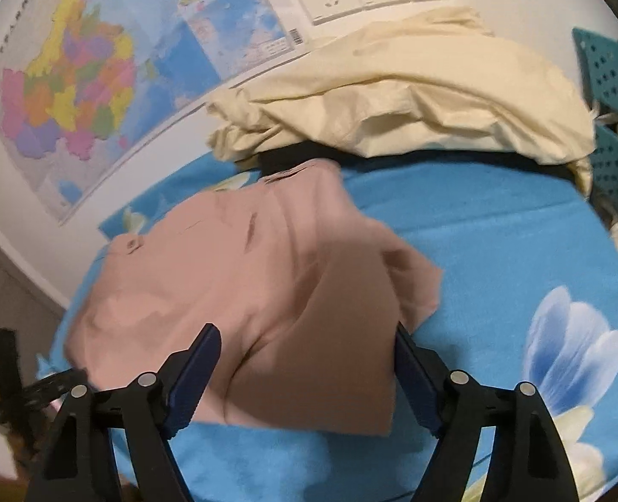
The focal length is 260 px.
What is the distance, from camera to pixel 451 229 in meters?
0.199

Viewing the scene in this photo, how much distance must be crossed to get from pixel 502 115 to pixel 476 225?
0.096m

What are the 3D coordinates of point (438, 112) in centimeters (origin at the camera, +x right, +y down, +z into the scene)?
(10.4, -11.0, 16.9)

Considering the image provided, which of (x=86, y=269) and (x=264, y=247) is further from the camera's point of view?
(x=86, y=269)

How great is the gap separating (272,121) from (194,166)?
27.1 cm

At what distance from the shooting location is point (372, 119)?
7.23 inches

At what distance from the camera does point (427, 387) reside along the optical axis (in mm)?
69

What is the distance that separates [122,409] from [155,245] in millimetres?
254

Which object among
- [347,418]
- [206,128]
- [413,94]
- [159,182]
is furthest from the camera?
[159,182]

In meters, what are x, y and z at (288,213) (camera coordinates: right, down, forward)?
(-0.016, -0.030, 0.203)

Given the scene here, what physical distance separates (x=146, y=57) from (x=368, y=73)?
40.0cm

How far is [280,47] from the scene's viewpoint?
0.304m

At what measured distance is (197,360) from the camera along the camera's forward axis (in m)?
0.082

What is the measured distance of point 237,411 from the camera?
0.117 meters

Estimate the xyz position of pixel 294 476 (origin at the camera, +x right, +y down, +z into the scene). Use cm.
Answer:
(-0.7, 13.6, 11.5)

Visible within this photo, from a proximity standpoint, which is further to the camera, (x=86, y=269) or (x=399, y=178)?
(x=86, y=269)

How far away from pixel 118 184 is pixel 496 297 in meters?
0.718

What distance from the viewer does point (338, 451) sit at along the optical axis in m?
0.118

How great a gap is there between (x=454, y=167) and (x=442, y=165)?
0.015 meters

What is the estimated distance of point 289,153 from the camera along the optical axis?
0.995 ft

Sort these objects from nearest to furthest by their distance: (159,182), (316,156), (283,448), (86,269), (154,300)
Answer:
(283,448)
(154,300)
(316,156)
(159,182)
(86,269)

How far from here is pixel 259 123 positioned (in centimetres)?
26.4

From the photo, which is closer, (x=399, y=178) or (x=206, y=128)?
(x=399, y=178)
